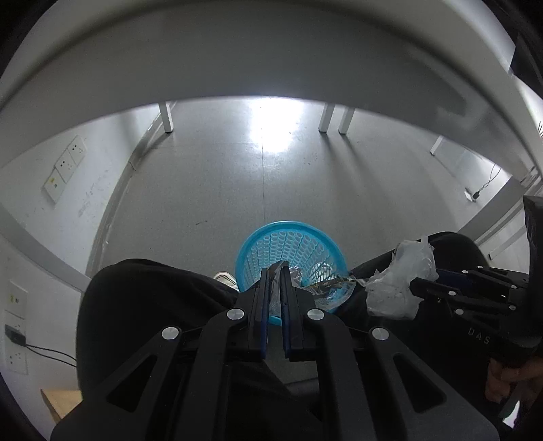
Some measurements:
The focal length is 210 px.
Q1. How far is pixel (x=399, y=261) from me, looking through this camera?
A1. Depth: 18.9cm.

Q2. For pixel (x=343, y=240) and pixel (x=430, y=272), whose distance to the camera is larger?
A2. Pixel (x=343, y=240), it's more distant.

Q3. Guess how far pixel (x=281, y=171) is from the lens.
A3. Pixel (x=281, y=171) sits about 99.4cm away.

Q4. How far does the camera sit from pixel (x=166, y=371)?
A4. Close to 4.7cm.

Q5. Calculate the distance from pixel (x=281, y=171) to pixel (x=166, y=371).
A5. About 99.9cm.

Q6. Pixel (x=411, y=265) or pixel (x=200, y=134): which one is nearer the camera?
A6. It's pixel (x=411, y=265).

